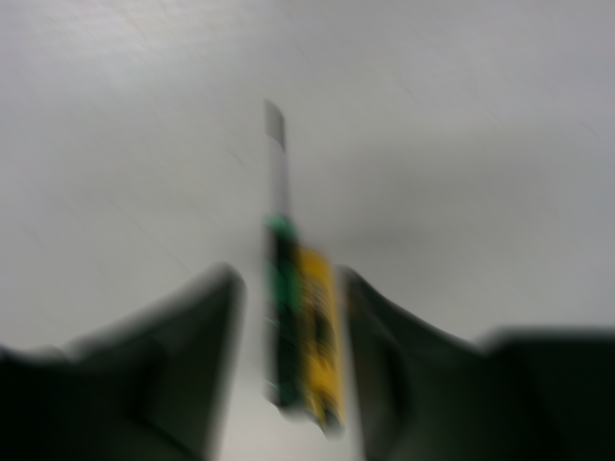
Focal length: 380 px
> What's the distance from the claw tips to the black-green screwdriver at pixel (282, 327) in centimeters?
3.8 centimetres
